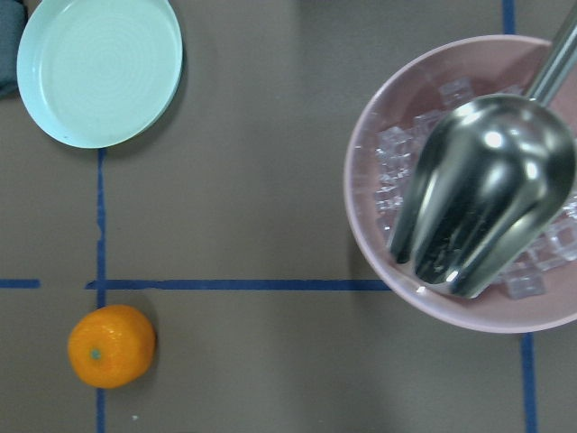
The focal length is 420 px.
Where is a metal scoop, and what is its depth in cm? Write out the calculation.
Location: (491, 180)
Endpoints: (459, 106), (560, 207)
Apparent size = sqrt((560 - 459)^2 + (207 - 106)^2) = 143 px
True size ≈ 9.5 cm
Depth = focal length * true size / apparent size = 420 * 9.5 / 143 = 27.9 cm
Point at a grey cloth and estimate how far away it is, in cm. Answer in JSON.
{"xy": [9, 15], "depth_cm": 45.8}
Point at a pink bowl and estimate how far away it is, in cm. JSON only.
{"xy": [498, 62], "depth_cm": 31.2}
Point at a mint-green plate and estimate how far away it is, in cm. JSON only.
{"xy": [101, 60], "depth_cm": 44.8}
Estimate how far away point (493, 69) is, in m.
0.318
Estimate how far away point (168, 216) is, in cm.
42.8
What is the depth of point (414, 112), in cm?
34.6
